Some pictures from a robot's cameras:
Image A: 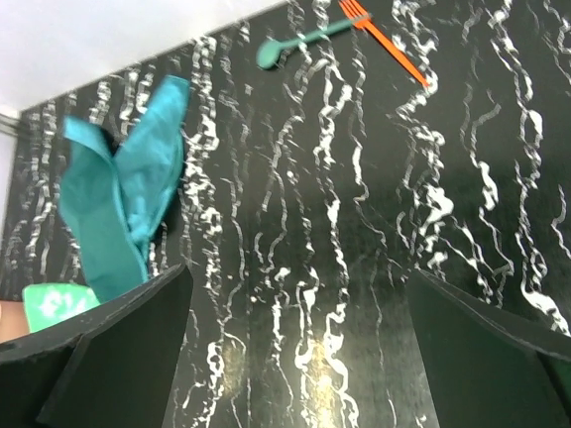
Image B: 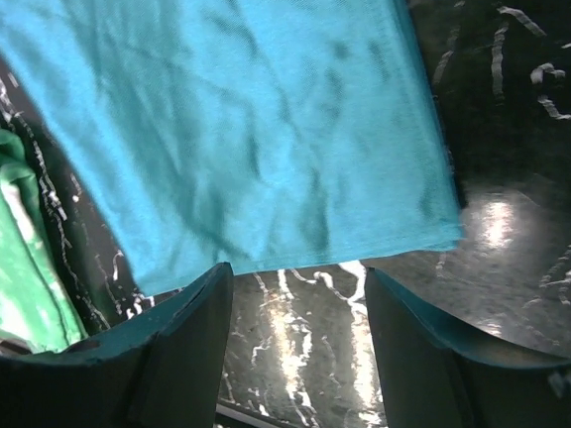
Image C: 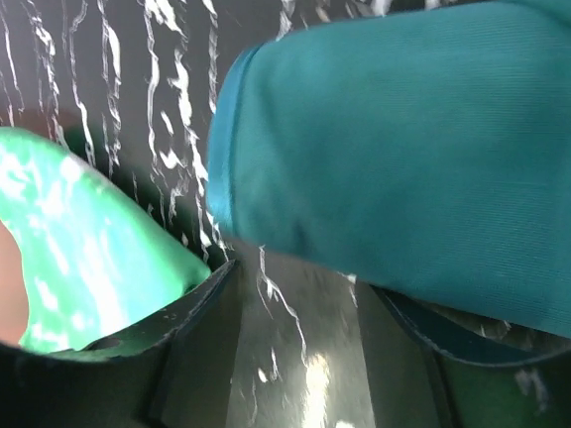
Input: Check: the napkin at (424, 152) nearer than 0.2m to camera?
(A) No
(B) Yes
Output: B
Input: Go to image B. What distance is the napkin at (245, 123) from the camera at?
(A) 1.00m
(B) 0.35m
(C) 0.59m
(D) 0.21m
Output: D
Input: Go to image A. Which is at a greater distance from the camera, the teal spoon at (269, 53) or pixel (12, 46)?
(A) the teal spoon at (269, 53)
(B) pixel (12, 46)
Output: B
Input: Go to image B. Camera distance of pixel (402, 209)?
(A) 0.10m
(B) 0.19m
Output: B
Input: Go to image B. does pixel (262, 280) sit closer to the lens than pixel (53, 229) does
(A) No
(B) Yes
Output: B
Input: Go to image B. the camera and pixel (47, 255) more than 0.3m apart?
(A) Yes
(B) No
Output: A
